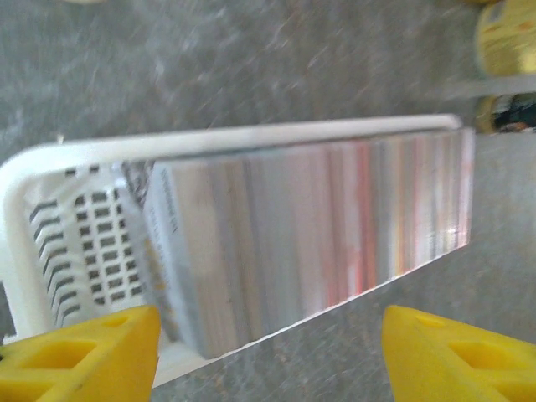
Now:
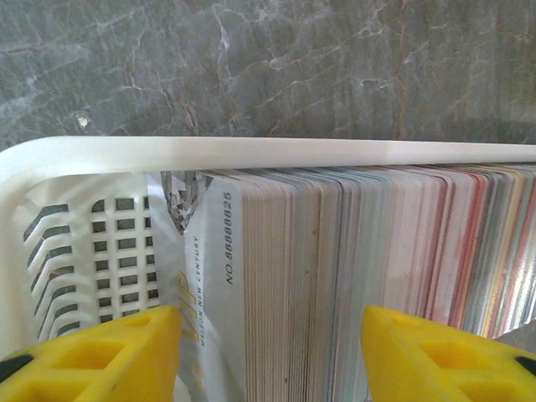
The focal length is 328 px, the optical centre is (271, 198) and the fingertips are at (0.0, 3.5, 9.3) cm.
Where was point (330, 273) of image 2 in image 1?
[248, 220]
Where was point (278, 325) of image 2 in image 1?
[214, 259]
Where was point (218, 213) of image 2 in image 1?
[160, 186]
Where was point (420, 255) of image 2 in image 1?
[322, 204]
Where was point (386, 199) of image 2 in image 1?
[282, 165]
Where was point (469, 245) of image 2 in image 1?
[364, 194]
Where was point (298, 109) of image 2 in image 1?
[226, 111]
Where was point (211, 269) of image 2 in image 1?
[163, 228]
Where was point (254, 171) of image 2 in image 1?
[186, 157]
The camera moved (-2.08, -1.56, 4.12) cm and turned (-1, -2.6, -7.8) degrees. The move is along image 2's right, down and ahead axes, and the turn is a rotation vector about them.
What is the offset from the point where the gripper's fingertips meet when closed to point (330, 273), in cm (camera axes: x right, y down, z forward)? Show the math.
Same point in image 1: (248, 220)
Lens distortion: small
Without the rotation = (248, 220) rotated by (1, 2.6, 7.8) degrees = (261, 212)
Parallax in x = 261 - 330 = -69 px
Pixels from centre = 261 - 271 = -10 px
Depth = (focal length × move right - pixels from centre × move ahead) / parallax = (328 × (-2.08) - (-10) × 4.12) / (-69) = (-682.24 - (-41.2)) / (-69) = -641.04 / (-69) = 9.3 cm
Right of the camera = (x - centre x) × depth / focal length = (330 - 271) × 9.3 / 328 = 1.7 cm
Down from the camera = (y - centre y) × depth / focal length = (273 - 198) × 9.3 / 328 = 2.1 cm
From the fingertips = (right, down, depth) - fingertips = (1.7, 2.1, 9.3) - (0.0, 3.5, 9.3) = (1.7, -1.4, 0.0) cm
Between the fingers? maybe
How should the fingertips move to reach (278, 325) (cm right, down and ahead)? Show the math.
Same point in image 1: (214, 259)
Lens distortion: small
Without the rotation = (214, 259) rotated by (1, 2.6, 7.8) degrees = (222, 245)
Parallax in y = 245 - 325 = -80 px
Pixels from centre = 245 - 198 = 47 px
Depth = (focal length × move down - pixels from centre × move ahead) / parallax = (328 × (-1.56) - 47 × 4.12) / (-80) = (-511.68 - 193.64) / (-80) = -705.32 / (-80) = 8.8 cm
Right of the camera = (x - centre x) × depth / focal length = (278 - 271) × 8.8 / 328 = 0.2 cm
Down from the camera = (y - centre y) × depth / focal length = (325 - 198) × 8.8 / 328 = 3.4 cm
From the fingertips = (right, down, depth) - fingertips = (0.2, 3.4, 8.8) - (0.0, 3.5, 9.3) = (0.2, -0.1, -0.5) cm
Between the fingers? yes
